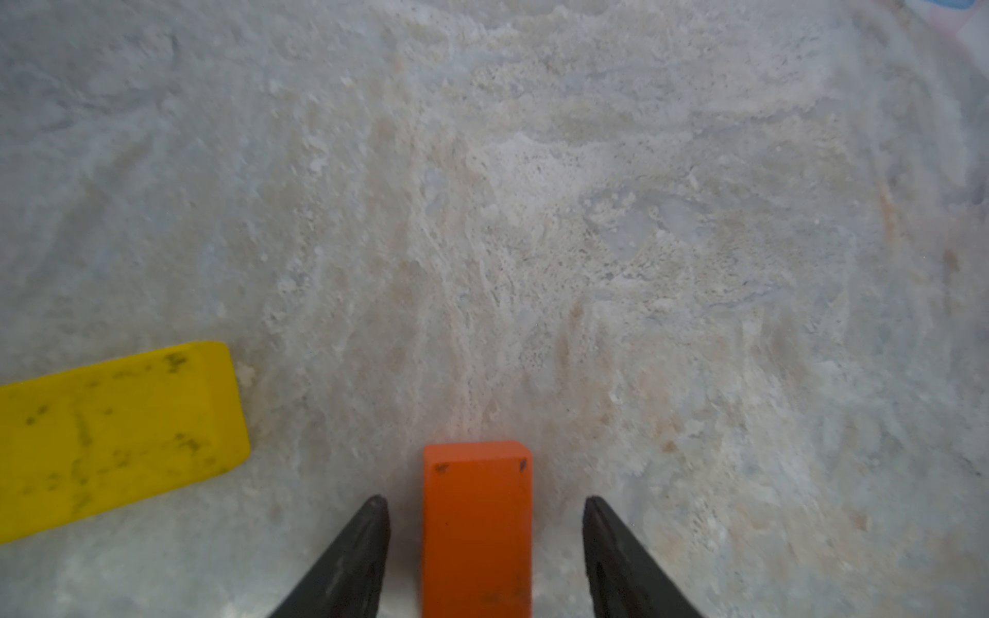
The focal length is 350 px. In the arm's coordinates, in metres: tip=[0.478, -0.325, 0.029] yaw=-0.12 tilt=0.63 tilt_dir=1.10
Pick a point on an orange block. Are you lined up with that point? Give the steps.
Orange block: at (477, 535)
Where the gripper would land, going straight down: (488, 510)
Offset right in the picture ~ -0.005 m
Offset up in the picture ~ -0.004 m
Picture right, in the arm's axes = (cos(yaw), sin(yaw)) = (cos(-0.12), sin(-0.12)) = (0.993, -0.120)
Picture up, in the arm's axes = (-sin(yaw), cos(yaw)) = (0.120, 0.993)
Move = offset right * picture right + offset up * picture up = -0.005 * (0.993, -0.120) + (-0.004) * (0.120, 0.993) = (-0.005, -0.003) m
Target = tip + move = (0.478, -0.325) + (-0.005, -0.003) = (0.473, -0.328) m
Length of the move = sqrt((-0.005)**2 + (-0.003)**2) = 0.006 m
Lined up (within 0.02 m)? 0.006 < 0.02, so yes
